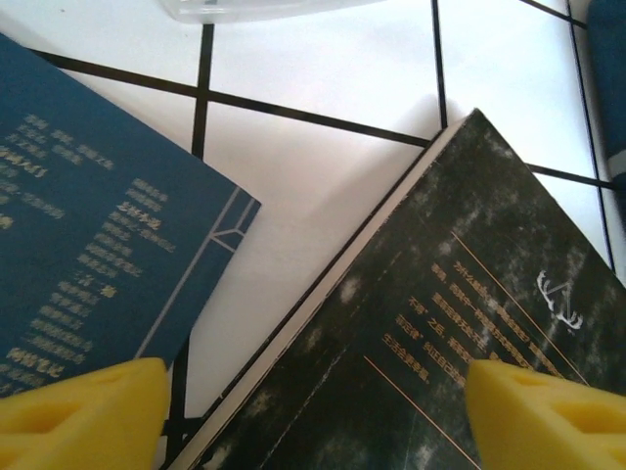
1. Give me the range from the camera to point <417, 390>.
11.4 centimetres.
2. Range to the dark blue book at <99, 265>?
9.4 centimetres.
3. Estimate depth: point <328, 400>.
10.4 centimetres.
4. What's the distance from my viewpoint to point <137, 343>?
9.3 centimetres.
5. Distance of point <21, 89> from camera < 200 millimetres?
Yes.
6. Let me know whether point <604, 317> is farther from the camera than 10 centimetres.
Yes.
